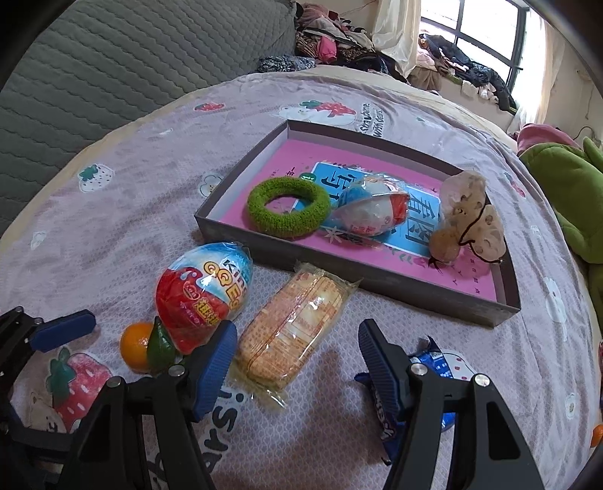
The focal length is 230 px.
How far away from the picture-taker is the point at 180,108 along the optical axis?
0.413 m

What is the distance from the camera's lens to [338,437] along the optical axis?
10.6 cm

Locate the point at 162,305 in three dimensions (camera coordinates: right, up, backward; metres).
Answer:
(-0.078, -0.024, -0.115)

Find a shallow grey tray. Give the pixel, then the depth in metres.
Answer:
[377, 290], 0.168 metres

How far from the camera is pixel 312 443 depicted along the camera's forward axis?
104 mm

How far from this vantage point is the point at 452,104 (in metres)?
0.842

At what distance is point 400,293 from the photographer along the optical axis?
16.2 cm

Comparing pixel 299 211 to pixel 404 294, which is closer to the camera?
pixel 404 294

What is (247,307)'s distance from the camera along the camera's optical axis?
16.0cm

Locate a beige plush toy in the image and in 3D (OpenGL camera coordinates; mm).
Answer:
(467,222), at (143, 35, -157)

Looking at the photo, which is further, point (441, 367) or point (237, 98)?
point (237, 98)

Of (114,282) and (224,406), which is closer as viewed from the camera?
(224,406)

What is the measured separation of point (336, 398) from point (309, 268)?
8.5cm

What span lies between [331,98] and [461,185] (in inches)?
17.35

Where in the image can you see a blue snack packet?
(433, 362)

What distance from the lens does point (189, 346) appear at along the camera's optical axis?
0.127 meters

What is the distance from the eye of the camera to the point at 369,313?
16.1 centimetres

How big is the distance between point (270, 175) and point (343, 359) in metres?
0.209

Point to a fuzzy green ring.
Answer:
(288, 207)

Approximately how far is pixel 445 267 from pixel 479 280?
4.5 cm

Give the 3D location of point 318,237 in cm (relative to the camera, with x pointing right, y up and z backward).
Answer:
(1.6, 2.3, -20.2)
